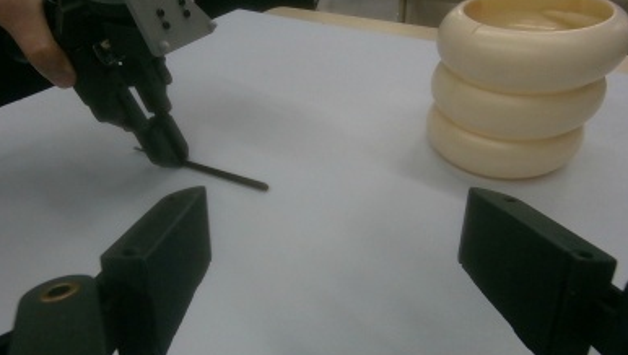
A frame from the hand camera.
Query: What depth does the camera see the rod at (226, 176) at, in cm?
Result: 28 centimetres
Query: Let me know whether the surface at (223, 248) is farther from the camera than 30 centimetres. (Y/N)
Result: N
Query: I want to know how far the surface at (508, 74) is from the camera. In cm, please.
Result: 20 centimetres
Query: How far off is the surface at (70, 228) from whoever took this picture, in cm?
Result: 25 centimetres
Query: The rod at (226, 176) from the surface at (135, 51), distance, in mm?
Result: 107 millimetres
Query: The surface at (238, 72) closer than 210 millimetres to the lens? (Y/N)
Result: N
